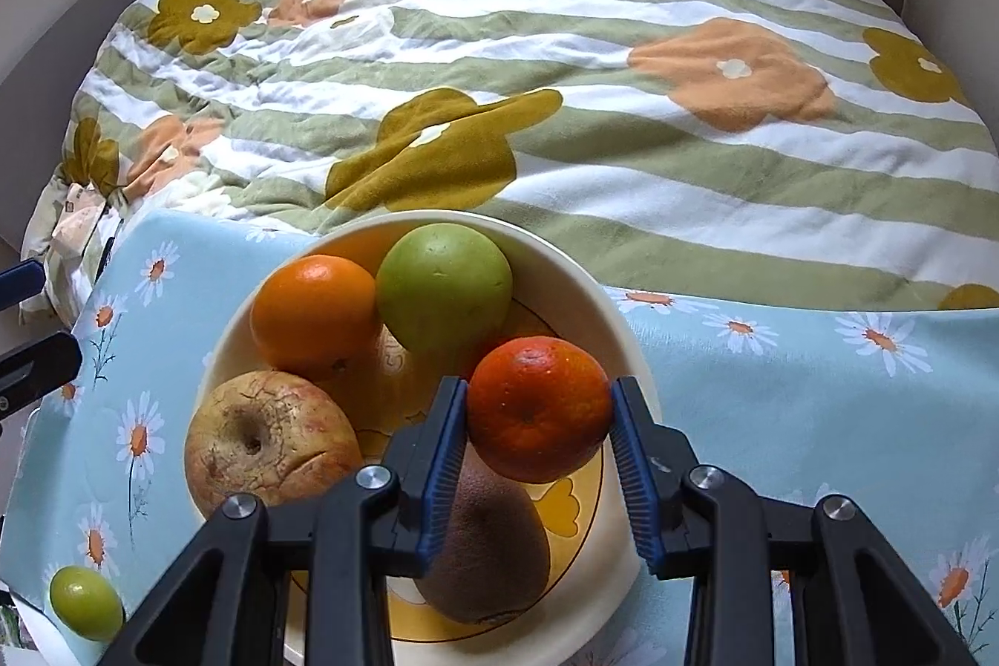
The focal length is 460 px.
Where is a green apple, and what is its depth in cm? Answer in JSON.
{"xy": [445, 287], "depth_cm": 15.9}
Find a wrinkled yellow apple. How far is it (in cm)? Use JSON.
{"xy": [267, 442], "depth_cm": 12.4}
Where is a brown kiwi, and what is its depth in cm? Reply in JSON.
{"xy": [486, 549], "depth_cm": 12.0}
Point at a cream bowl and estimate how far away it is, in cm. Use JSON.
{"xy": [612, 315], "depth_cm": 16.0}
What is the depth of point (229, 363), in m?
0.177
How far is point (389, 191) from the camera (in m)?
0.486
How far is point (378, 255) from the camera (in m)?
0.197
